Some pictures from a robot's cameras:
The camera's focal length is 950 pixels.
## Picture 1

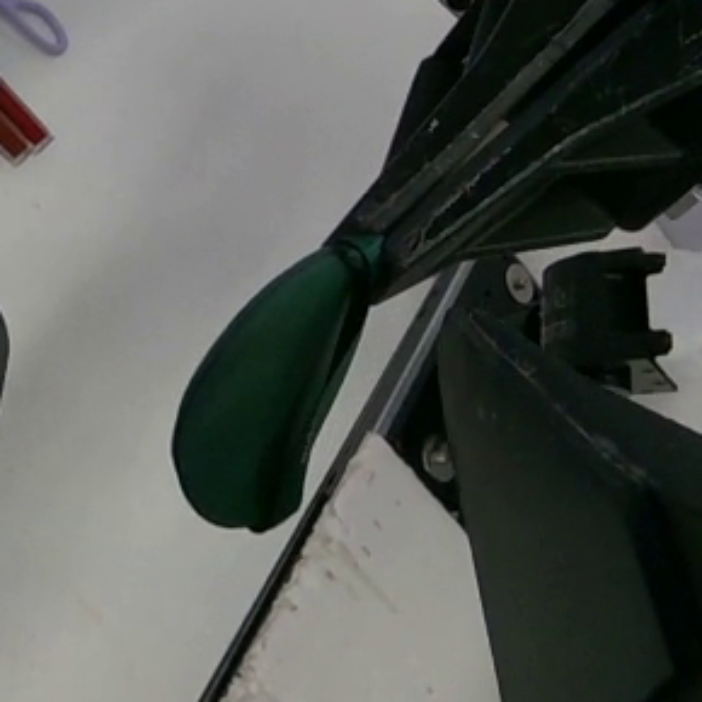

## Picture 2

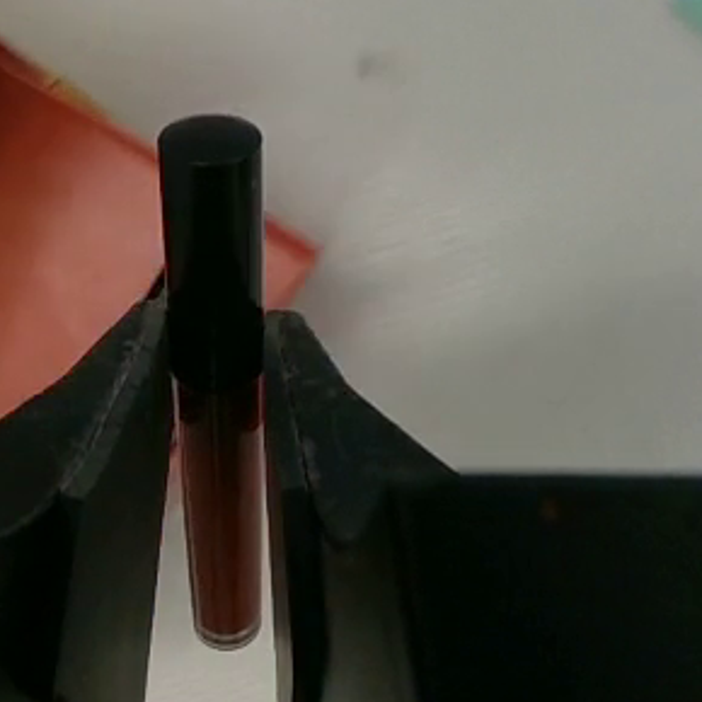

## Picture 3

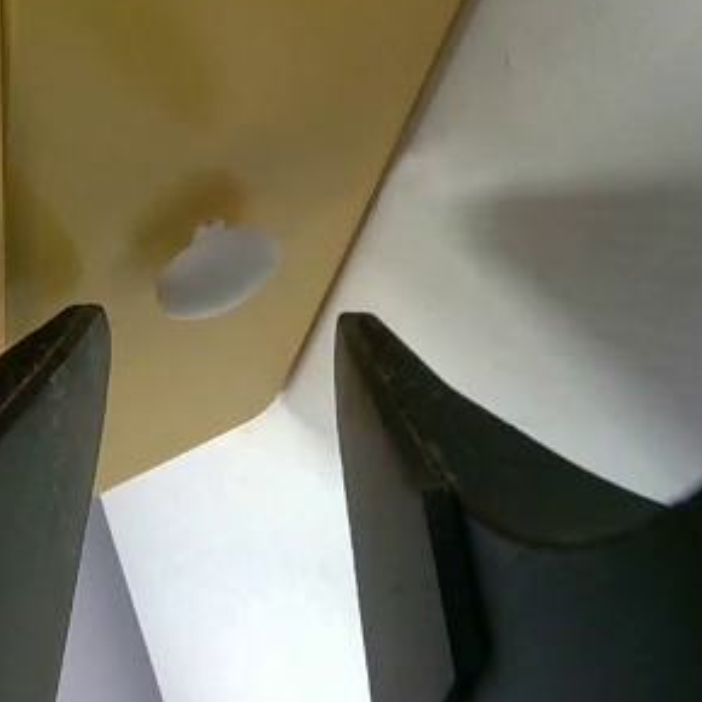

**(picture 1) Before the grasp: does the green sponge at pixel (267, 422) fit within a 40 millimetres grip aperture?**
yes

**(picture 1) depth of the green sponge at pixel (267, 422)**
It's roughly 144 millimetres from the lens.

